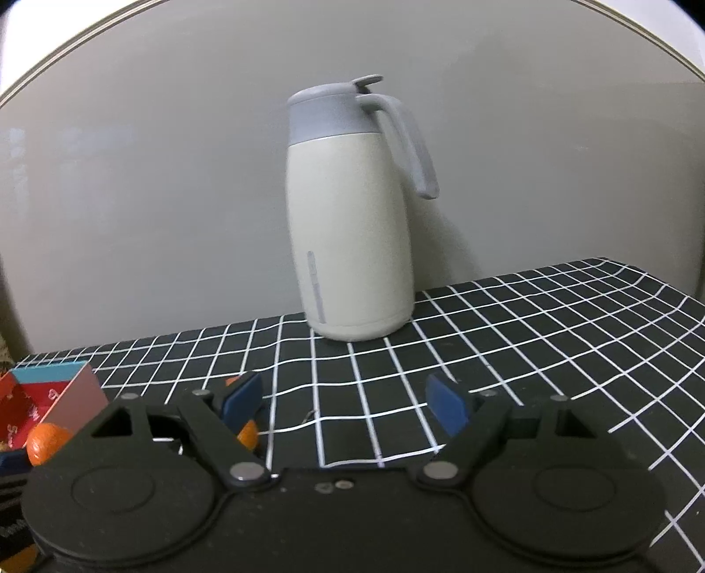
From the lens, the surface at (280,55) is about 0.343 meters away.
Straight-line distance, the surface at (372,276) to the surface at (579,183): 0.424 meters.
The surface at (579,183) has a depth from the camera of 0.427 meters.
